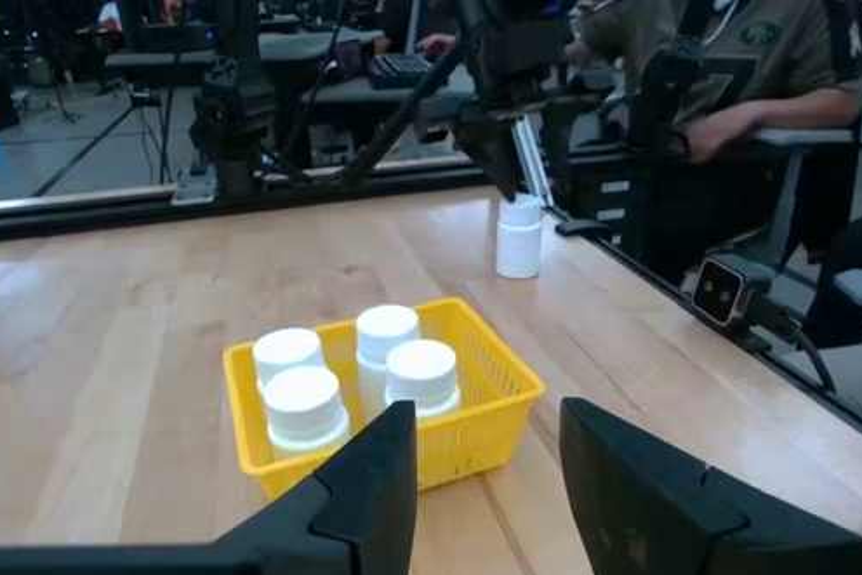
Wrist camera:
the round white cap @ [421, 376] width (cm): 3
